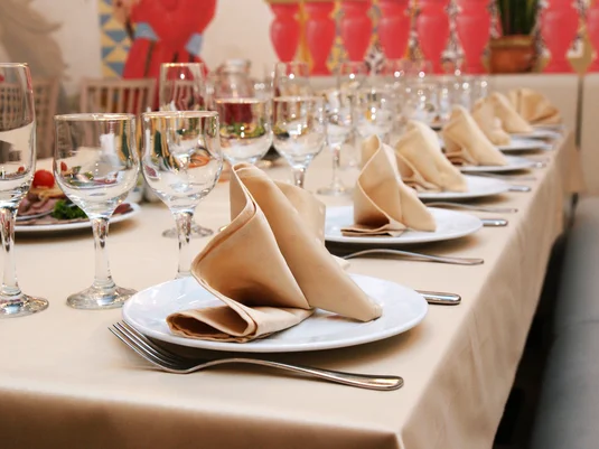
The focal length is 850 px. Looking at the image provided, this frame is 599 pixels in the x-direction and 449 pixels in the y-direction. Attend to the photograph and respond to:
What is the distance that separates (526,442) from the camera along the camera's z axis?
189cm

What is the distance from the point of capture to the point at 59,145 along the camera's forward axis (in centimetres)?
80

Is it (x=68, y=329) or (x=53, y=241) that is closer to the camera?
(x=68, y=329)

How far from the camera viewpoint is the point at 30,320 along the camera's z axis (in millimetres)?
777

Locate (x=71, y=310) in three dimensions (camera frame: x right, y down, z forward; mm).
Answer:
(-219, 83, 808)

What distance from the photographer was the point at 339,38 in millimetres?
5018

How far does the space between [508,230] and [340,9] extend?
3879 millimetres

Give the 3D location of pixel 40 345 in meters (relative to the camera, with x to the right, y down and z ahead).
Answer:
(-0.22, 0.10, 0.70)

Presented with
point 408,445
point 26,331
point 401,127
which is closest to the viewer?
point 408,445

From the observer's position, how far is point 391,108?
1.64 meters

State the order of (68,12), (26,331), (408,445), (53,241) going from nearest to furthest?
(408,445) → (26,331) → (53,241) → (68,12)

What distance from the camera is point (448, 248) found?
1086 mm

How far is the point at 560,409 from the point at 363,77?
111cm

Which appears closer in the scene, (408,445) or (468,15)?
(408,445)

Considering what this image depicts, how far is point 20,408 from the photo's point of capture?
0.60 meters

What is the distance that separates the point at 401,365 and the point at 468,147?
4.24 feet

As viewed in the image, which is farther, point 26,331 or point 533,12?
point 533,12

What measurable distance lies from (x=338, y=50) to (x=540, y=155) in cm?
297

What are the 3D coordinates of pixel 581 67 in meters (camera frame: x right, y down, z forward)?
(1.39, -0.77, 4.17)

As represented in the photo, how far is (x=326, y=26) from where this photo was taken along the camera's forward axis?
3.82m

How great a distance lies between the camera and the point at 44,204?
123 centimetres

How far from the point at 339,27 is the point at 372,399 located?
461 cm

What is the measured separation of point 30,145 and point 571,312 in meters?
1.20
